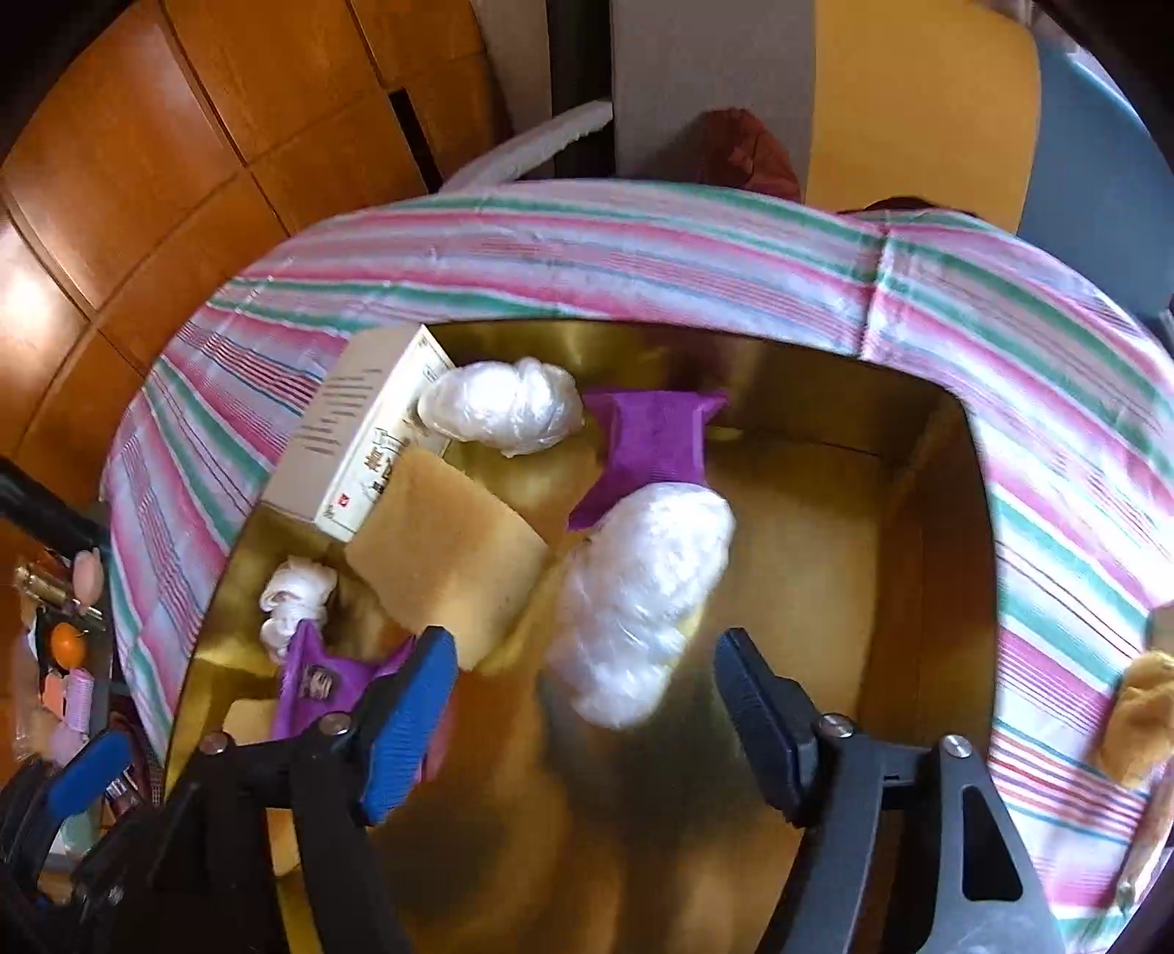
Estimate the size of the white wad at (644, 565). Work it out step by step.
Actual span ≈ 7.3 cm
Opposite edges: (573, 709), (686, 483)
Apparent span = √((686 - 573)² + (709 - 483)²) = 253 px
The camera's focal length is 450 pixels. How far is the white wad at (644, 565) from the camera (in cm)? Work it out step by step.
Depth = focal length · actual span / apparent span = 450 · 7.3 / 253 = 13.0 cm
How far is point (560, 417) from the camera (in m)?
0.18
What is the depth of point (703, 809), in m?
0.12
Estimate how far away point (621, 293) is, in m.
0.25
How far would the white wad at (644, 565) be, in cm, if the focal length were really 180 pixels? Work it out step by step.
Depth = focal length · actual span / apparent span = 180 · 7.3 / 253 = 5.2 cm
